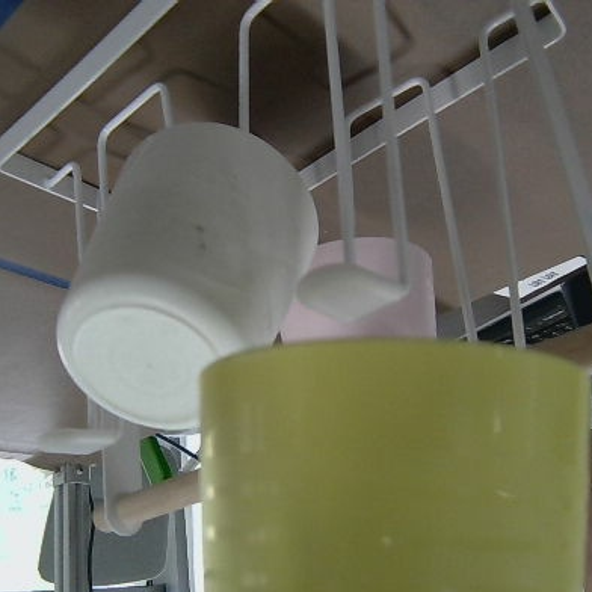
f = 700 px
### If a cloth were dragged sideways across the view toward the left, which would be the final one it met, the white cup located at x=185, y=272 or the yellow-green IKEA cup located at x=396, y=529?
the white cup

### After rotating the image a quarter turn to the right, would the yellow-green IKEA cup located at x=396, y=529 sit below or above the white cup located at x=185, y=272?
below

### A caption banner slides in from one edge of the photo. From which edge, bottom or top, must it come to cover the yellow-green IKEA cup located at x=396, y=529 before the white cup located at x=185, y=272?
bottom

